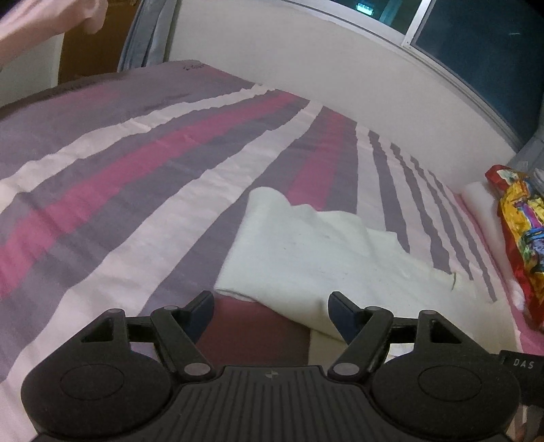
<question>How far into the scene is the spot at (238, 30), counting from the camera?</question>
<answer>81.2 centimeters.</answer>
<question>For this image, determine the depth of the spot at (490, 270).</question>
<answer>47.2 centimeters.</answer>
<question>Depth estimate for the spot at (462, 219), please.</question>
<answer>65.0 centimeters.</answer>
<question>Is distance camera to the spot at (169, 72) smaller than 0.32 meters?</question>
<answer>No.</answer>
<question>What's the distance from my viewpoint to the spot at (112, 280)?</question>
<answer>16.4 centimeters.</answer>
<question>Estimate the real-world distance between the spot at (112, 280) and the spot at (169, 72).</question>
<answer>76.6 centimeters.</answer>
